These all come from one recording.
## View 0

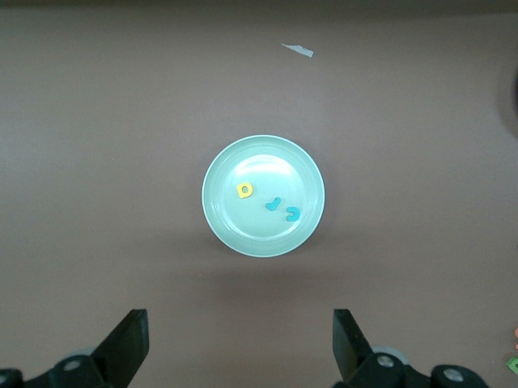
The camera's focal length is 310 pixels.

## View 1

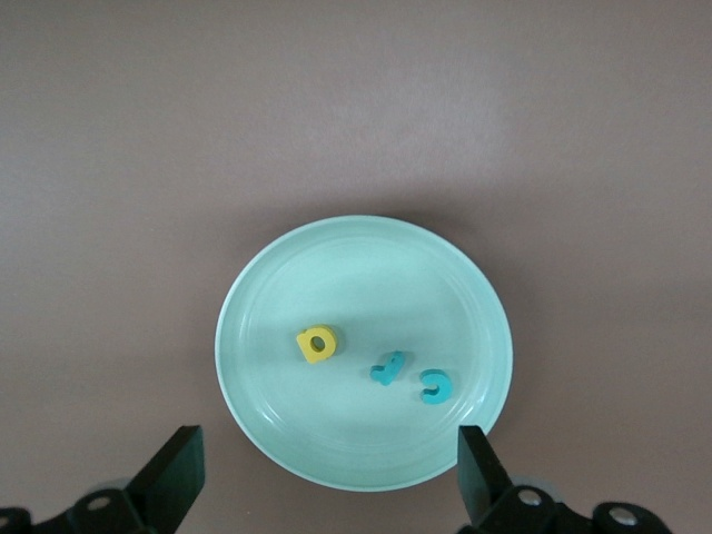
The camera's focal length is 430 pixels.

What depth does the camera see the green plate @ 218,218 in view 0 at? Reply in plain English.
I'd estimate 0.517 meters.

